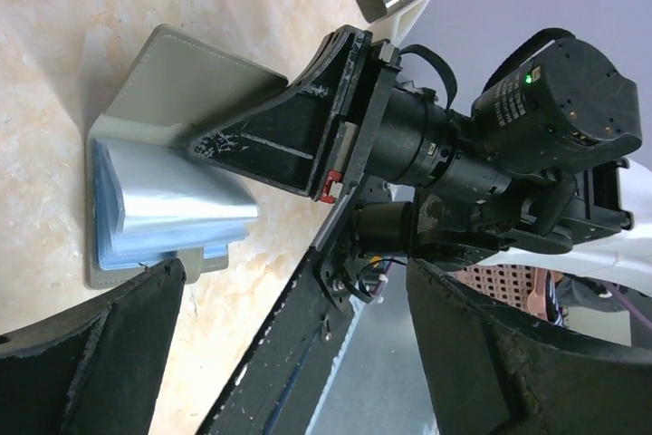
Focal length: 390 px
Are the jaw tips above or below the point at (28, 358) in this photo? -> above
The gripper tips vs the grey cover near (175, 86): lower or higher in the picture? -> lower
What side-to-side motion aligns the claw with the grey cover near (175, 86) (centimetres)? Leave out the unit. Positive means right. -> -6.3
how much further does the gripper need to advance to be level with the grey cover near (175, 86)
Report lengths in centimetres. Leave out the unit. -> 10.3
